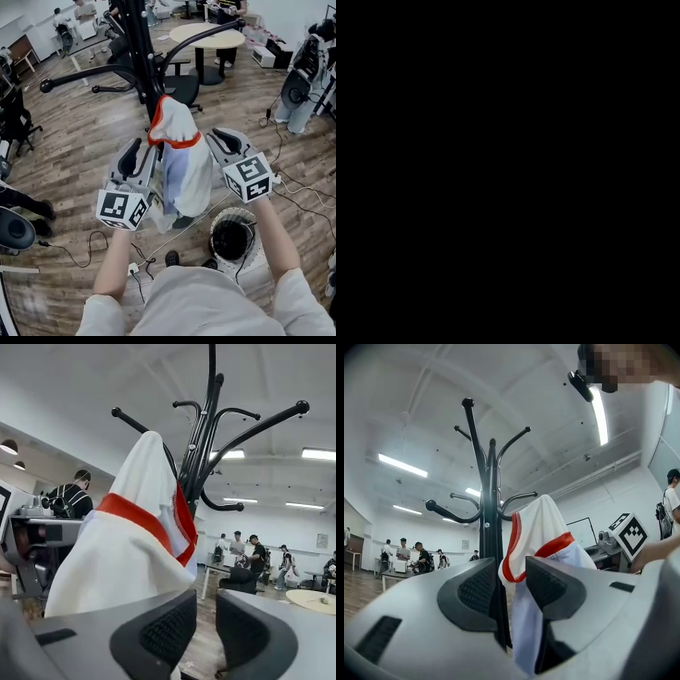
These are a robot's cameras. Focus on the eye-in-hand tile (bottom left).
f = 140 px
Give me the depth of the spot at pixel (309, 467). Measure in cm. 221.7
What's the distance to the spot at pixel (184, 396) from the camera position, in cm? 224.4
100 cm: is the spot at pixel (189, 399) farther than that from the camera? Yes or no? yes
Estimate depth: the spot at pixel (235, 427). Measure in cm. 242.2
